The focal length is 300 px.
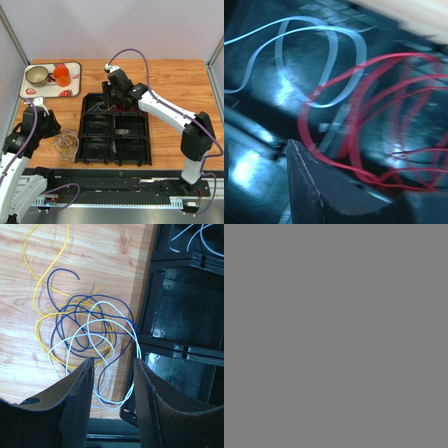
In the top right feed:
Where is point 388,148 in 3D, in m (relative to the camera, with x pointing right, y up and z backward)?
(0.046, -0.034, -0.307)

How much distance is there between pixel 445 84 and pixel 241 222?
240 millimetres

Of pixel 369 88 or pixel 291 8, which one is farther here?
pixel 291 8

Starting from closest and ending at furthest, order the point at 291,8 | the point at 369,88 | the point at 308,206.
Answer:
1. the point at 308,206
2. the point at 369,88
3. the point at 291,8

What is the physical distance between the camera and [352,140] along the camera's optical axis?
229mm

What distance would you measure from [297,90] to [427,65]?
4.62 inches

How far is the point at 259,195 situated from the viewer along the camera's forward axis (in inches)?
12.08

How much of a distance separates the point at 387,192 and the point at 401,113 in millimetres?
87

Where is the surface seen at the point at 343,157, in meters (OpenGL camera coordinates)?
(0.004, -0.033, -0.231)

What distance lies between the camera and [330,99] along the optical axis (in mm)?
299

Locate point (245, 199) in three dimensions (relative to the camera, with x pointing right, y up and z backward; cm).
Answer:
(-9.4, -9.3, -30.7)

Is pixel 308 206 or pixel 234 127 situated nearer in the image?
pixel 308 206

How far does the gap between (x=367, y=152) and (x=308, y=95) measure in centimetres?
7.9

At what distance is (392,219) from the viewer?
4.2 cm

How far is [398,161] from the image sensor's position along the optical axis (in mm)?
308

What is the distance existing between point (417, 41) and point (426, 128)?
0.347 feet

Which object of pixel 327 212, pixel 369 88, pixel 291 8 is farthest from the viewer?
pixel 291 8

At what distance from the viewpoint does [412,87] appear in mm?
303

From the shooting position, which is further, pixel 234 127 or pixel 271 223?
pixel 271 223

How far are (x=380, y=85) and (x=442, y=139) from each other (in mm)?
73

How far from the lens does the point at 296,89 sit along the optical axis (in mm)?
299

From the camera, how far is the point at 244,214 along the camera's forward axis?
12.15 inches

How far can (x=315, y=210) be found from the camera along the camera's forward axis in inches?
2.89
